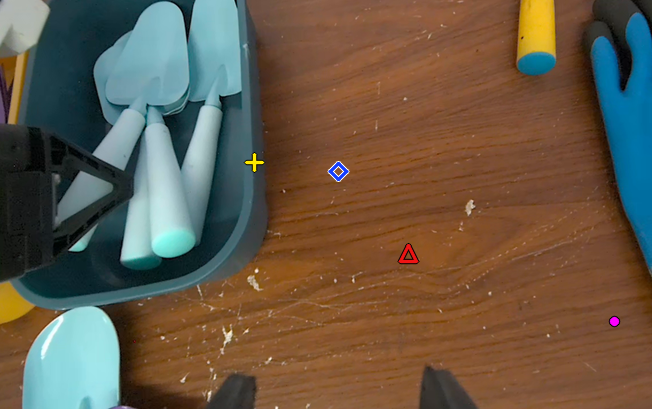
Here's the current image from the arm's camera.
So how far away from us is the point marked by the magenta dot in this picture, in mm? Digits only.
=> 249
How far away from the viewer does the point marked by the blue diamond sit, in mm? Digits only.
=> 298
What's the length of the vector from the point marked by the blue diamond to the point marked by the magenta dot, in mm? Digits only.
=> 198
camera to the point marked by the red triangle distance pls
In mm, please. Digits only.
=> 275
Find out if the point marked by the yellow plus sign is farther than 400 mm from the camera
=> No.
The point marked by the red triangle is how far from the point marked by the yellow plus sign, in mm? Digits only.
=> 123
